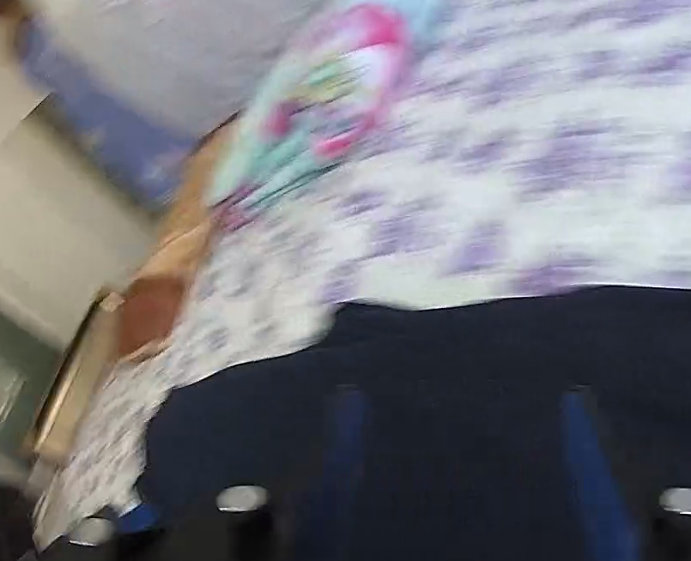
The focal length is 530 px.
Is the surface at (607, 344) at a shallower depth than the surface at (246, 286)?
Yes
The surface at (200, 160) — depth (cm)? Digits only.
114.7
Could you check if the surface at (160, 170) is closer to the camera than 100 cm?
No
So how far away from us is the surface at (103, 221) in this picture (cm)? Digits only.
185.3
